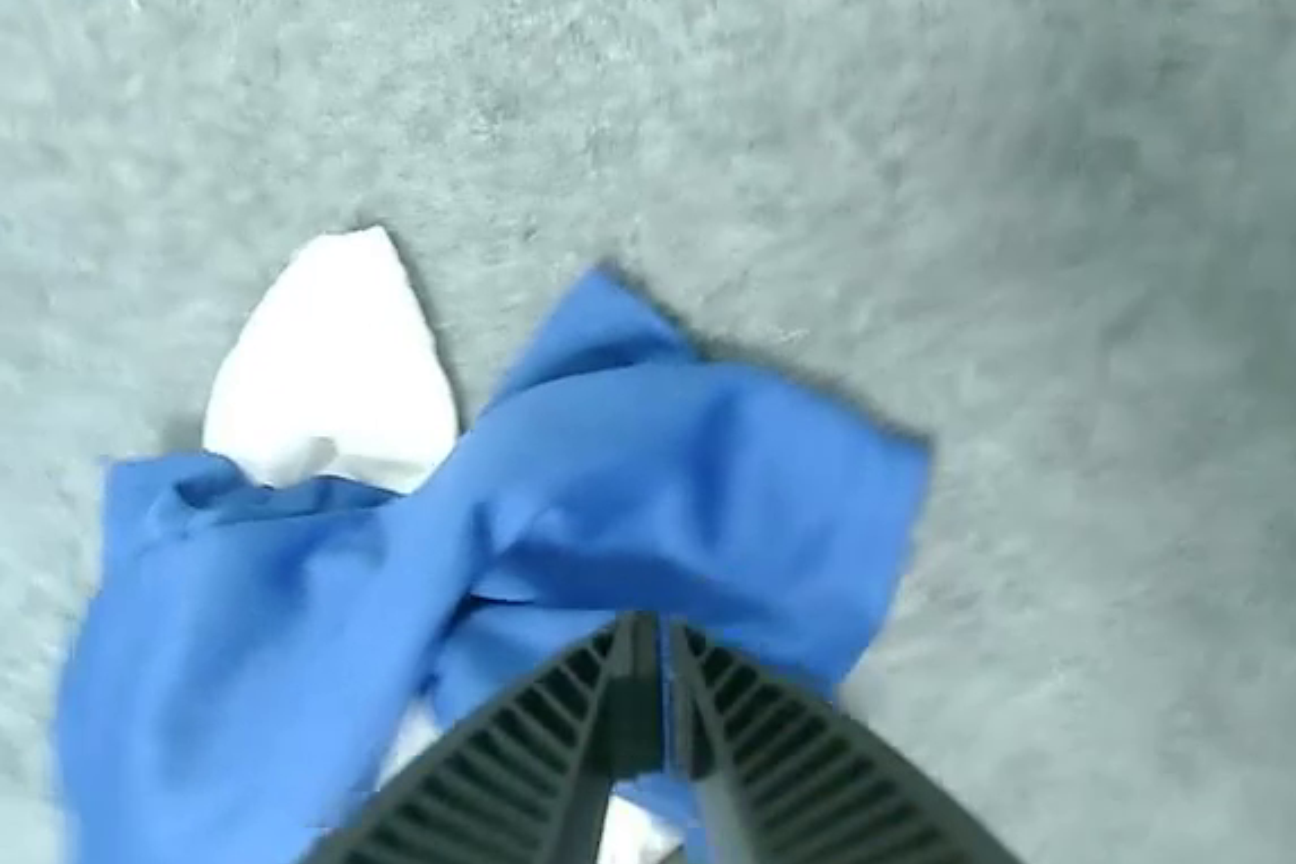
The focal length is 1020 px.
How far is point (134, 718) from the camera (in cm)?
23.8
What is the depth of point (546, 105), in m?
0.29
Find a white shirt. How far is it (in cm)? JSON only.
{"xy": [333, 360], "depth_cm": 28.7}
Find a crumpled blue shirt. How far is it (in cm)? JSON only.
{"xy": [659, 498], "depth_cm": 25.4}
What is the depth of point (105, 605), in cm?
25.3
